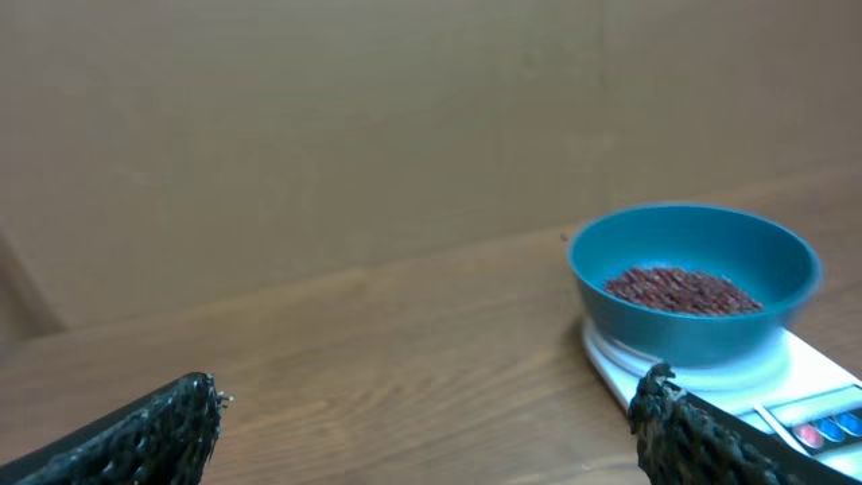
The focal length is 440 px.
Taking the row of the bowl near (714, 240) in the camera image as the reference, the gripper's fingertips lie below it.
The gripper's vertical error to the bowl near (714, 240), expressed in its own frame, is 9.8 cm down.
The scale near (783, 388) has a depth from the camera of 30.6 cm.
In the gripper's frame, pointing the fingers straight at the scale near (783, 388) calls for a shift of 24.5 cm to the right and 15.5 cm down.
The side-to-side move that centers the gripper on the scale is 24.5 cm to the right.
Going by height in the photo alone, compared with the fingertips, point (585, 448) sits lower.
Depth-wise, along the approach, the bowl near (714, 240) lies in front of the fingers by 28.3 cm.
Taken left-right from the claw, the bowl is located 25.0 cm to the right.
